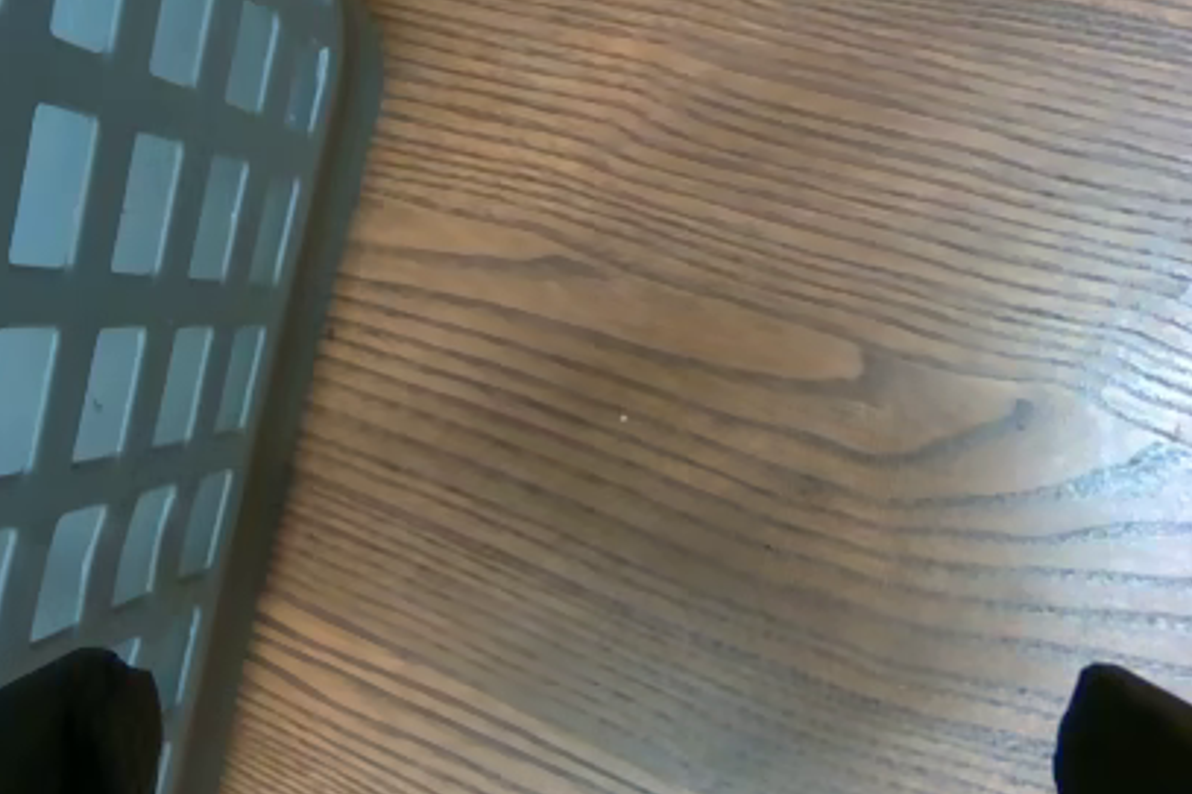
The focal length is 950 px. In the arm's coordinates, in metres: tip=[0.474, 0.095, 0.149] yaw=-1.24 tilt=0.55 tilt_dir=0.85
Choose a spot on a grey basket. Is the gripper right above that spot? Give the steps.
Grey basket: at (19, 48)
Spot straight below the gripper: (767, 516)
Offset right in the picture ≈ -0.094 m
Offset up in the picture ≈ 0.081 m
Picture right, in the arm's axes = (cos(yaw), sin(yaw)) = (cos(-1.24), sin(-1.24)) = (0.325, -0.946)
Picture up, in the arm's axes = (-sin(yaw), cos(yaw)) = (0.946, 0.325)
Move = offset right · picture right + offset up · picture up = -0.094 · (0.325, -0.946) + 0.081 · (0.946, 0.325) = (0.046, 0.115) m
New position = tip + move = (0.474, 0.095) + (0.046, 0.115) = (0.520, 0.210) m
Length of the move = √(0.046² + 0.115²) = 0.124 m
Lined up (within 0.02 m)? 0.124 ≥ 0.02, so no
